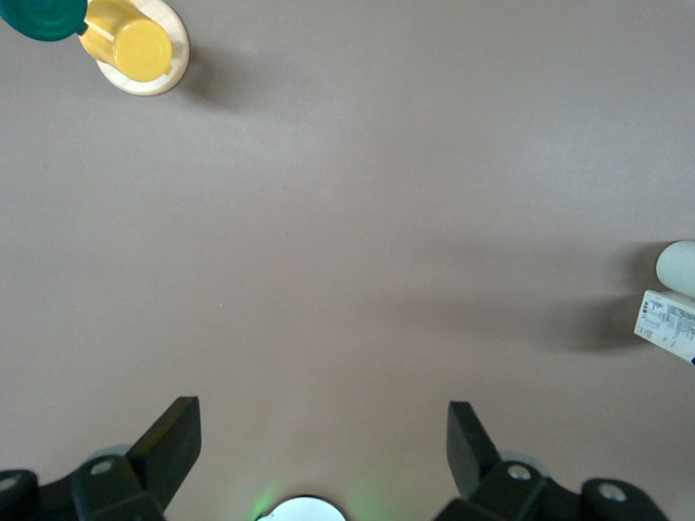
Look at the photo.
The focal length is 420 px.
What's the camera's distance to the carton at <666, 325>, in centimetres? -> about 58.6 cm
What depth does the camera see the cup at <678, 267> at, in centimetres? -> about 59.1 cm
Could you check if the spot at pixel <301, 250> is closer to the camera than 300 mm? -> no
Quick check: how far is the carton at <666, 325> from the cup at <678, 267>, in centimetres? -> about 8.4 cm
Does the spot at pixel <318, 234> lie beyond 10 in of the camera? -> yes
